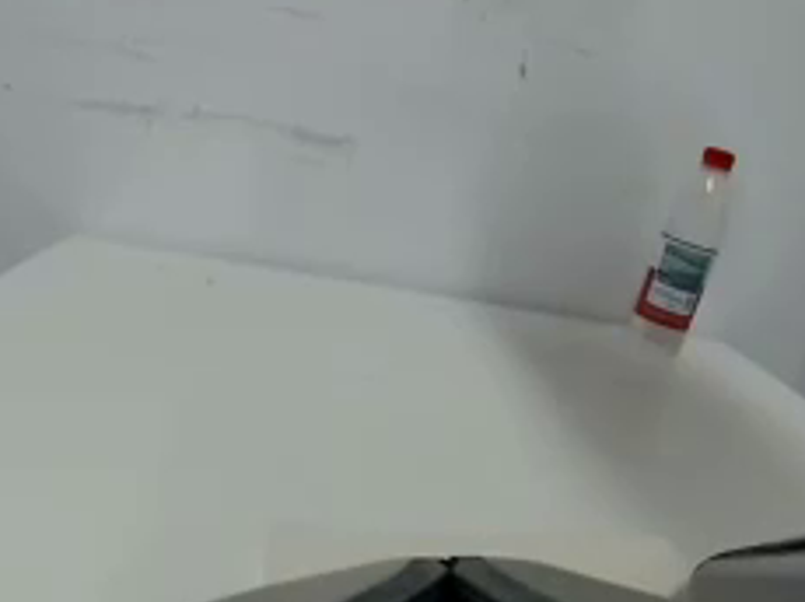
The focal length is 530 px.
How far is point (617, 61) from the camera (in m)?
0.55
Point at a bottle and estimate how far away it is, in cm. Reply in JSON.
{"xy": [666, 309], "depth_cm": 53.3}
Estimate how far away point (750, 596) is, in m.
0.14
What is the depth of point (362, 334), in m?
0.44
